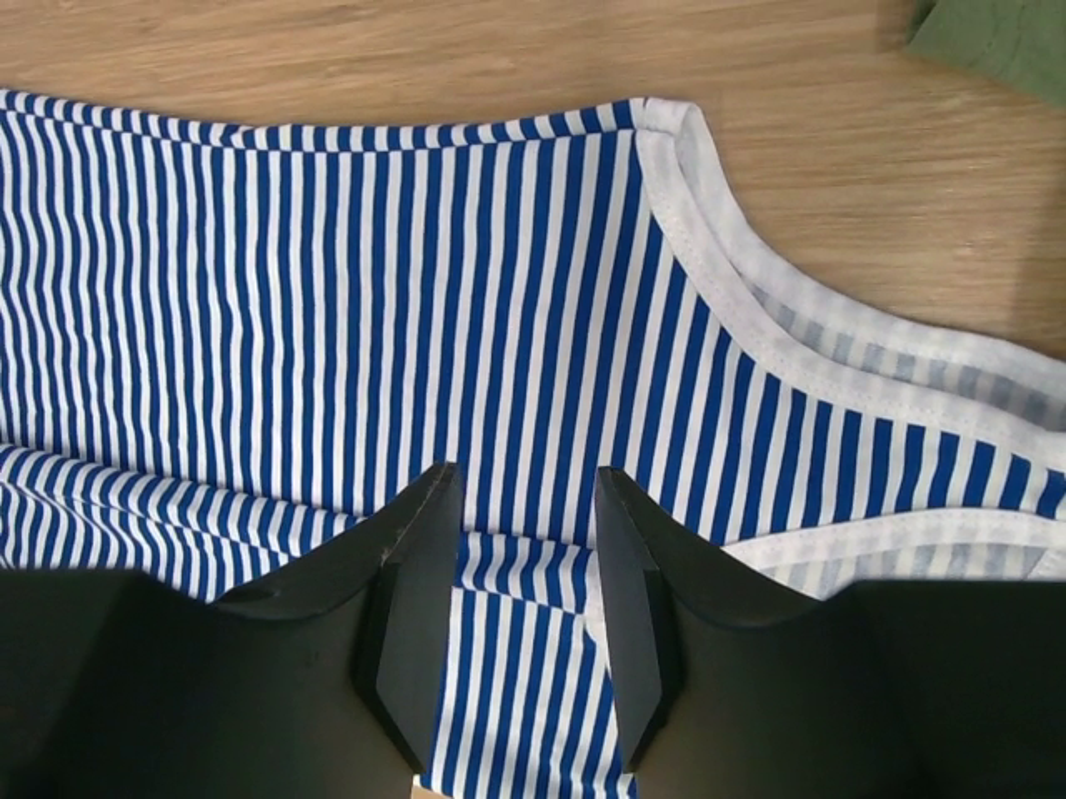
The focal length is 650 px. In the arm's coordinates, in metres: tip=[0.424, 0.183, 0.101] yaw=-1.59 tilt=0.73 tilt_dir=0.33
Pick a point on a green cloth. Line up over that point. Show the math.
Green cloth: at (1005, 40)
Going straight down, the gripper lands at: (597, 405)
Error right in the picture ≈ 0.106 m
Error up in the picture ≈ 0.104 m
Picture right, in the arm's axes = (cos(yaw), sin(yaw)) = (cos(-1.59), sin(-1.59)) = (-0.019, -1.000)
Picture up, in the arm's axes = (-sin(yaw), cos(yaw)) = (1.000, -0.019)
Move = error right × picture right + error up × picture up = 0.106 × (-0.019, -1.000) + 0.104 × (1.000, -0.019) = (0.102, -0.108) m
Goal = tip + move = (0.424, 0.183) + (0.102, -0.108) = (0.526, 0.075) m
Length of the move = √(0.102² + (-0.108)²) = 0.149 m
Lined up to begin with (within 0.02 m)? 0.149 ≥ 0.02, so no
